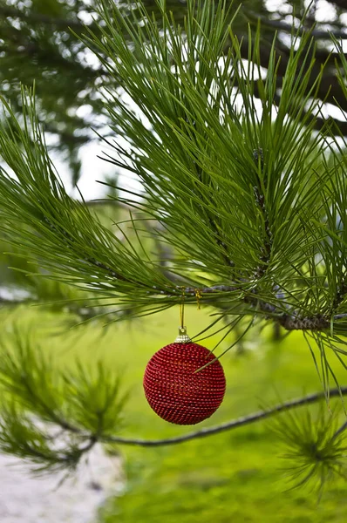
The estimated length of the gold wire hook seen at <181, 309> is 3.5 cm.
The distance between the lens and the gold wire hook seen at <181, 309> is 75.5 cm.
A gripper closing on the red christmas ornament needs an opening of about 6.6 cm.
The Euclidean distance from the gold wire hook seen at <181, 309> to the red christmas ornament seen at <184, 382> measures 6.6 cm.
